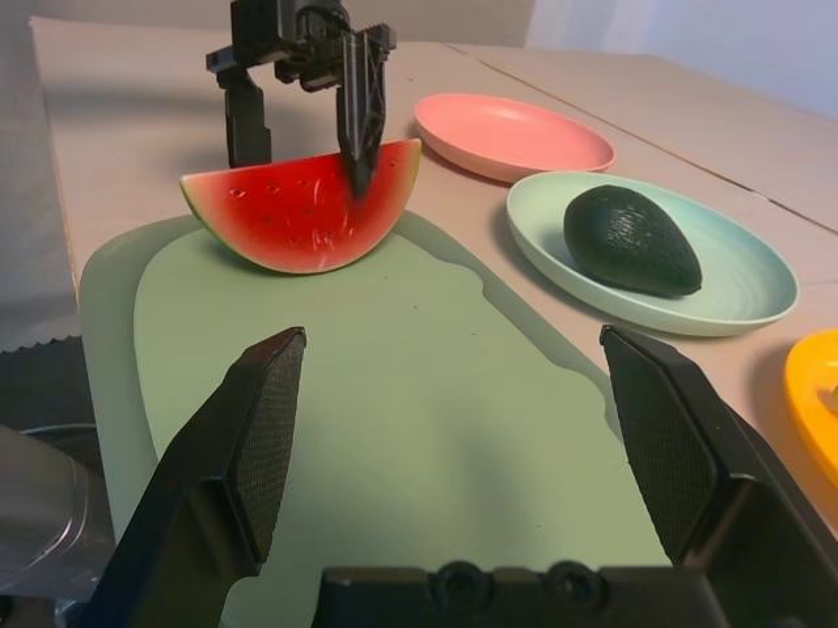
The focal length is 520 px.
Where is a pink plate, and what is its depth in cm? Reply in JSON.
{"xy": [504, 140], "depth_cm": 51.4}
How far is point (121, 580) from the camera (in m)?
0.06
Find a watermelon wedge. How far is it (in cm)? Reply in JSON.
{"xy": [290, 216], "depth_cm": 27.2}
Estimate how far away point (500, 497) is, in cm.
19.9
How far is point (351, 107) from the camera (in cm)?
27.0
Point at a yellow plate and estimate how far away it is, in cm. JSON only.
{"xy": [813, 359], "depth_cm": 27.4}
